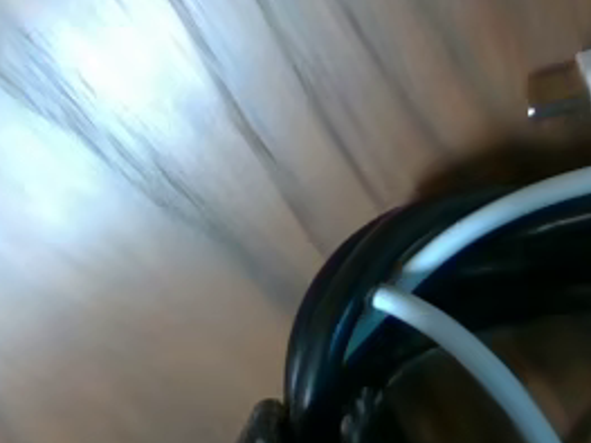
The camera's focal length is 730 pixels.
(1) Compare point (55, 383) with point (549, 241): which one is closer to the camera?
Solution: Point (549, 241)
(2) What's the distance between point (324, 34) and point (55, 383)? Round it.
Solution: 8 centimeters
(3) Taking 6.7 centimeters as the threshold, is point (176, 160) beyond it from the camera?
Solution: Yes
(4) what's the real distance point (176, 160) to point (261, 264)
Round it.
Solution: 2 centimeters
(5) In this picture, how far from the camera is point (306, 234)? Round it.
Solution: 11 centimeters
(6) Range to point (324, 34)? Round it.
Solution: 9 centimeters
